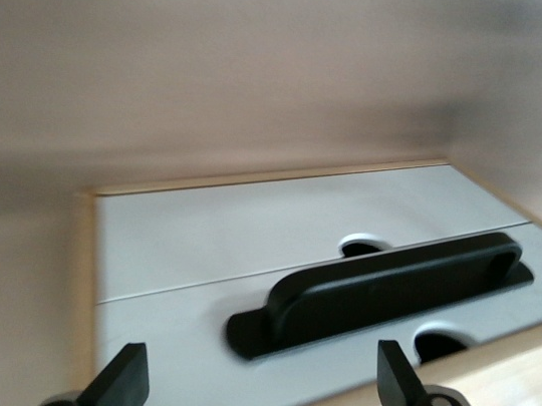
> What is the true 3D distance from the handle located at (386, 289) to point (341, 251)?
approximately 6.5 centimetres
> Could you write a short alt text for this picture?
A robot gripper approaches a white panel with a black handle and round holes, set in a light wood frame.
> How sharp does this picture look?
Somewhat soft and slightly blurry
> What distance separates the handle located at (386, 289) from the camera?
approximately 21.2 centimetres
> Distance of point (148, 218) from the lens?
approximately 28.2 centimetres
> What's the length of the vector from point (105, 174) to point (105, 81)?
approximately 7.0 centimetres
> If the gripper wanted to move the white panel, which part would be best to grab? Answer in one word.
Handle
